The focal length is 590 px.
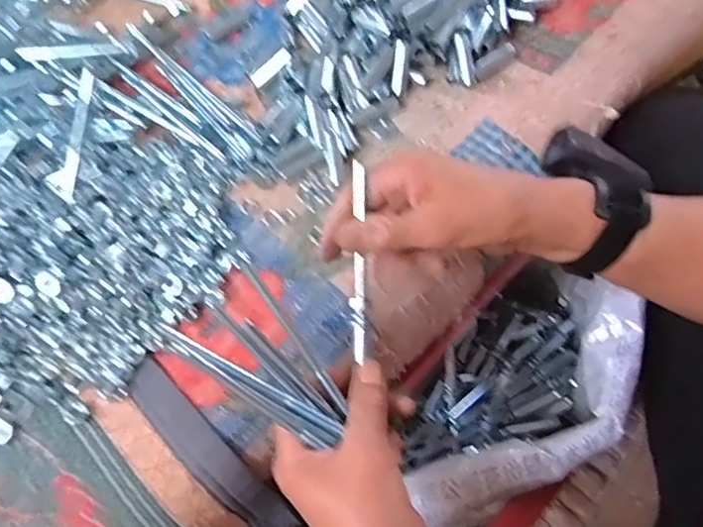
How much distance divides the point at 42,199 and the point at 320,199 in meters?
0.21

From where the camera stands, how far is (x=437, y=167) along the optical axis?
348 millimetres

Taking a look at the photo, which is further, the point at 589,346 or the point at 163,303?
the point at 589,346

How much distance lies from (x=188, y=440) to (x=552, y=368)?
0.37m

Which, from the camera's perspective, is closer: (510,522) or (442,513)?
(442,513)

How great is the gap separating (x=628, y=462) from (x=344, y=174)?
1.224 feet

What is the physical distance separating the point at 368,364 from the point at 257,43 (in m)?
0.34

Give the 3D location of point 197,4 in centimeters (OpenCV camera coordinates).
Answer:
(-15.1, -25.4, 58.4)

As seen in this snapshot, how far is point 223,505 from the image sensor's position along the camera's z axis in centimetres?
37.7

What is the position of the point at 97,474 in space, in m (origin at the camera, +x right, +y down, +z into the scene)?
(-0.160, 0.133, 0.376)

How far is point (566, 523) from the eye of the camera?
0.53 m

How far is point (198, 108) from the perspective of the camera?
0.51 m

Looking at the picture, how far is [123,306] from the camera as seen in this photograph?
425 millimetres

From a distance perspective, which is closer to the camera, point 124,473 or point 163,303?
point 124,473

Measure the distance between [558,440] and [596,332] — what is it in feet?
0.33

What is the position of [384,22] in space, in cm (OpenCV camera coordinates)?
(2.8, -20.5, 50.3)

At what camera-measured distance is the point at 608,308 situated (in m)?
0.49

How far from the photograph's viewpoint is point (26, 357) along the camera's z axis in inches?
16.35

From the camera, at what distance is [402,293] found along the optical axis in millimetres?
428

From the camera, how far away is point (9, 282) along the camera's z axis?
416mm

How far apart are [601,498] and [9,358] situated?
1.642 feet

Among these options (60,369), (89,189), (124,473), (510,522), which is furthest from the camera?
(510,522)

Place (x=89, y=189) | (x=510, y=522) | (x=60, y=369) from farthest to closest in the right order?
(x=510, y=522)
(x=89, y=189)
(x=60, y=369)
